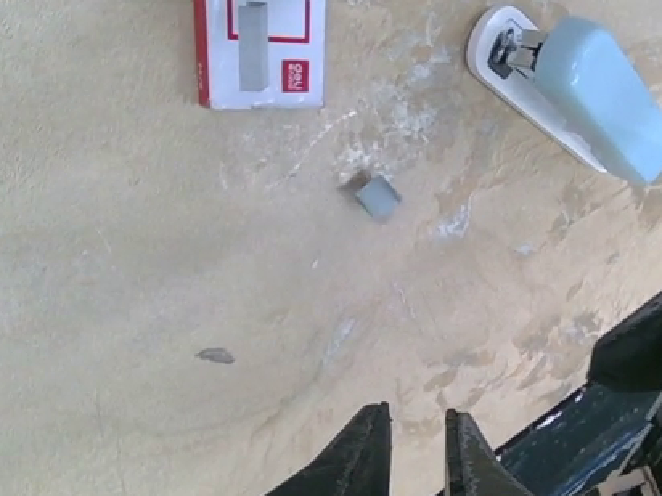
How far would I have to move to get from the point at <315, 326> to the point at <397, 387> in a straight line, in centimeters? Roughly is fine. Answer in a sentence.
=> distance from the point at <315, 326> to the point at <397, 387> is roughly 6 cm
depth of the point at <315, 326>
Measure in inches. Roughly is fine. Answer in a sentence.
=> From the lens, the point at <315, 326> is about 11 in away.
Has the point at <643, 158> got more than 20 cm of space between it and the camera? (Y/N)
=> Y
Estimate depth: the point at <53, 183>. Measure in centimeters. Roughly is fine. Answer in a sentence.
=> The point at <53, 183> has a depth from the camera of 22 cm.
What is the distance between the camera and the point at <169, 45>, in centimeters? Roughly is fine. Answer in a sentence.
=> The range from the camera to the point at <169, 45> is 23 cm.
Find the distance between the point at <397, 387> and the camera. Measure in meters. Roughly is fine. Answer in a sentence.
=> The range from the camera to the point at <397, 387> is 0.31 m.
